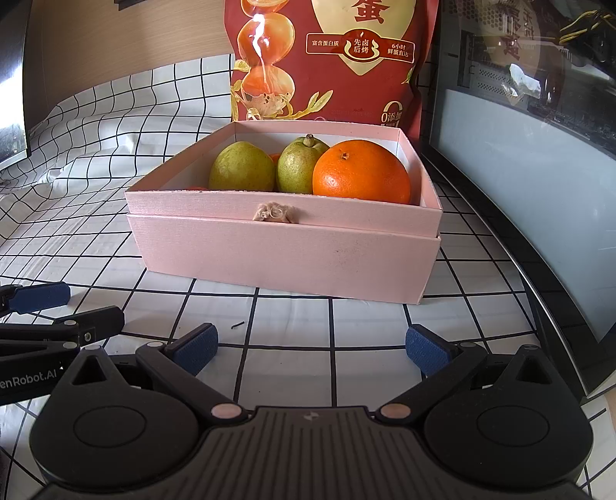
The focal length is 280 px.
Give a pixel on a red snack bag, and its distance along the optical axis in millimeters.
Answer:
(327, 62), 256 millimeters

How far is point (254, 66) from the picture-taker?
285 millimetres

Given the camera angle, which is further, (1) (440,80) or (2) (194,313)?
(1) (440,80)

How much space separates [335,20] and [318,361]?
0.32 meters

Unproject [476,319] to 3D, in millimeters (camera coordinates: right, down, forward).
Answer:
(107, 40, 160)

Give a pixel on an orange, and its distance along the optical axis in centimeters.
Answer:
[361, 172], 16.9 centimeters

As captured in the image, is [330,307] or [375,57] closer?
[330,307]

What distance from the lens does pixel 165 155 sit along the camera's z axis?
0.36 m

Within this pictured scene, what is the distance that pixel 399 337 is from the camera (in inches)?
6.04

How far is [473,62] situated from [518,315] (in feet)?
1.07

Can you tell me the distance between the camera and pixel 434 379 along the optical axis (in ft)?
0.22

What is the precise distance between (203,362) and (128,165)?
14.96 inches

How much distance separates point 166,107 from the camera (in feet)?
1.25

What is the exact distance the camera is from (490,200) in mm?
202

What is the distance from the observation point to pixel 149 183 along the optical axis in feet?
0.58

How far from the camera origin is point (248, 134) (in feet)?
1.00

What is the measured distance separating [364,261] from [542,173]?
141mm

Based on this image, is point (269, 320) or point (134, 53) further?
point (134, 53)

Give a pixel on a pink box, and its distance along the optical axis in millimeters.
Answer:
(285,254), 162 millimeters

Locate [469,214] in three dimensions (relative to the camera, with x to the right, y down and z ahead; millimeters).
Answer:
(167, -47, 268)
